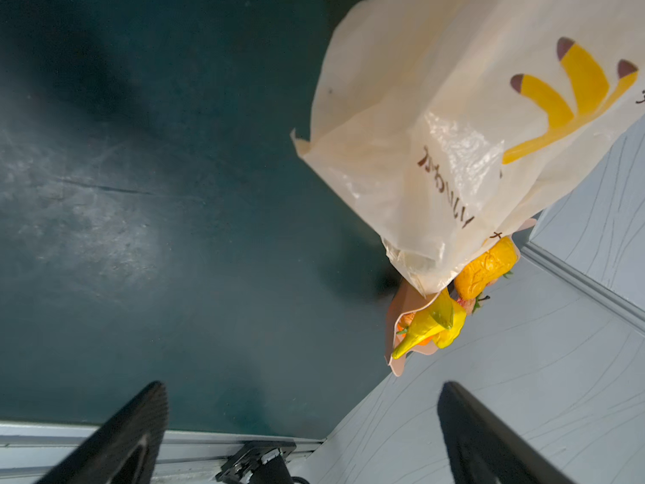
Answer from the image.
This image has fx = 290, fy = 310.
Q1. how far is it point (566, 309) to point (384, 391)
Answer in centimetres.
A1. 48.1 centimetres

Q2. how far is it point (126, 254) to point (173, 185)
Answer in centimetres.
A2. 4.3 centimetres

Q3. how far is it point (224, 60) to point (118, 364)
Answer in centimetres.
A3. 18.5 centimetres

